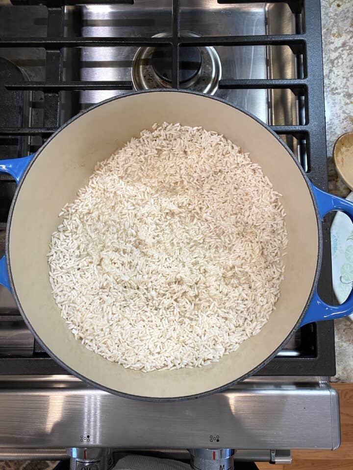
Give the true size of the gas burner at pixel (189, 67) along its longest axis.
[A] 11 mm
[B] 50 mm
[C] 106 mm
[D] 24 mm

C

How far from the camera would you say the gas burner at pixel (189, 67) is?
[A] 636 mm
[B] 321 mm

A

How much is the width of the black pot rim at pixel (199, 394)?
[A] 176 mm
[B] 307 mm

B

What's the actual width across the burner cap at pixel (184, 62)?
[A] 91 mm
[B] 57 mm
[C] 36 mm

B

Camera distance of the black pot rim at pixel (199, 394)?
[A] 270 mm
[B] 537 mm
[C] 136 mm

B

